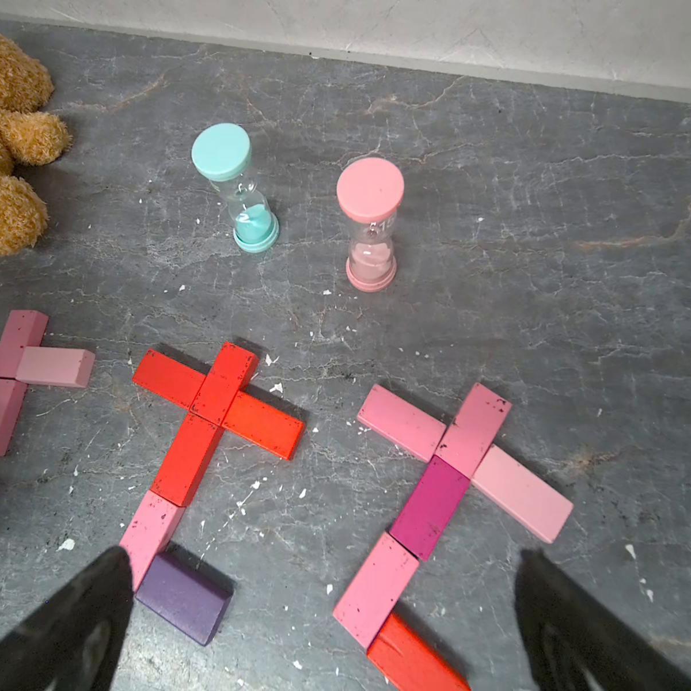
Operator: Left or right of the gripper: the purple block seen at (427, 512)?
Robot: right
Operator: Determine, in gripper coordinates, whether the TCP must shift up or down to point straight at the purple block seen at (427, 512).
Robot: down
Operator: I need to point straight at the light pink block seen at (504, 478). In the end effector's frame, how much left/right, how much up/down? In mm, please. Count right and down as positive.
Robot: 119, 106
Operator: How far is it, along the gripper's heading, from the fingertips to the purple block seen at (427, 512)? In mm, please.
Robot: 127
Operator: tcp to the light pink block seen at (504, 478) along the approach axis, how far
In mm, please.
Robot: 137
